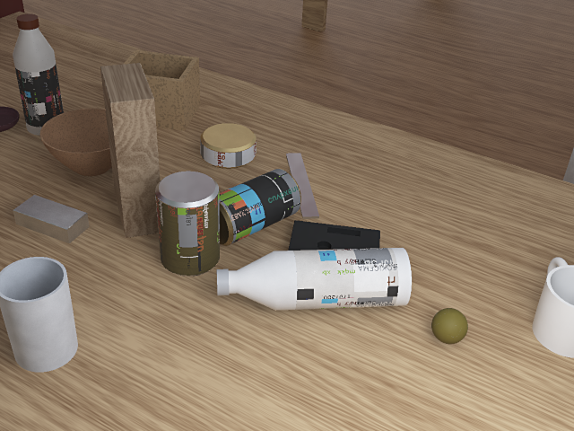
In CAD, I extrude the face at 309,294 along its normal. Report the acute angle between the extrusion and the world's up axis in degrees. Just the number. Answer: 79
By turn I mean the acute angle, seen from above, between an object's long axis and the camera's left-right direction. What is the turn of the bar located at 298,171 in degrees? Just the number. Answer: 82
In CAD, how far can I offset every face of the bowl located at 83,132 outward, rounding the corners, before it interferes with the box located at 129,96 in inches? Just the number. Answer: 0.8
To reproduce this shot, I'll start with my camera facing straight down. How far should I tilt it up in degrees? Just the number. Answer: 54
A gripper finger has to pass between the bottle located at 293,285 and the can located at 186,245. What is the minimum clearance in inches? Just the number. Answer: 1.5
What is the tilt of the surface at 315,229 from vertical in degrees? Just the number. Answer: 90
